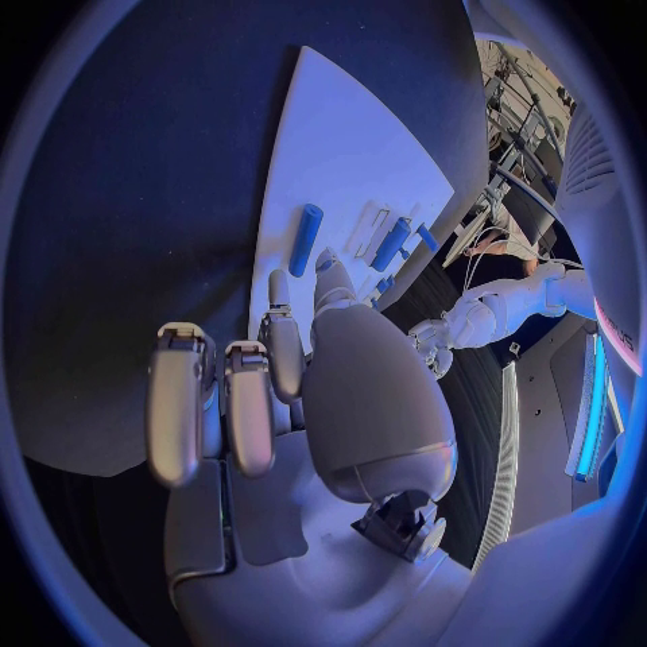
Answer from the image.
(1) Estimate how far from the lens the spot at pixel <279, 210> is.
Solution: Roughly 4.4in.
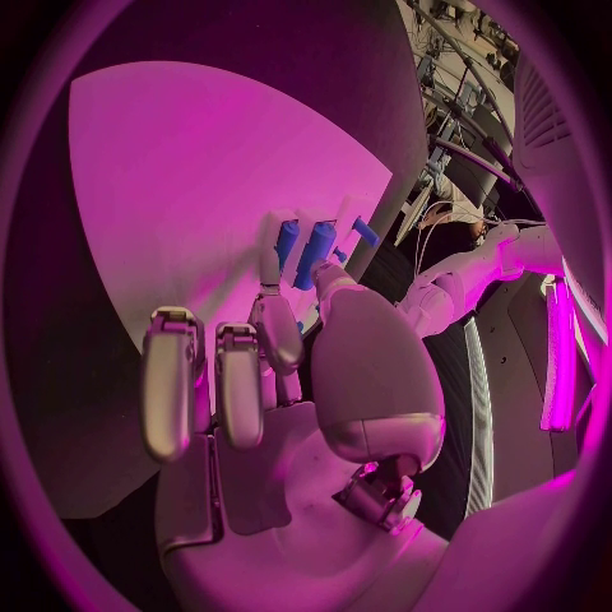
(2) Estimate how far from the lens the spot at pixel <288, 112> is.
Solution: Roughly 3.1in.
